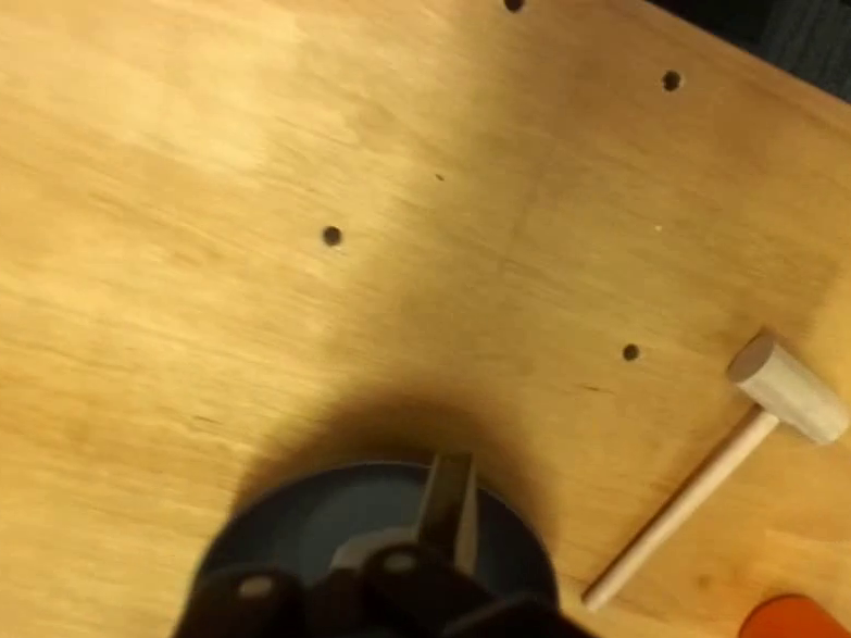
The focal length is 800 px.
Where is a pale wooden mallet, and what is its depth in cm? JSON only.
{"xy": [774, 378], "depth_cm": 39.9}
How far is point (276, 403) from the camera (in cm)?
39.7
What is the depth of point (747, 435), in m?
0.426
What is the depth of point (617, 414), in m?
0.423
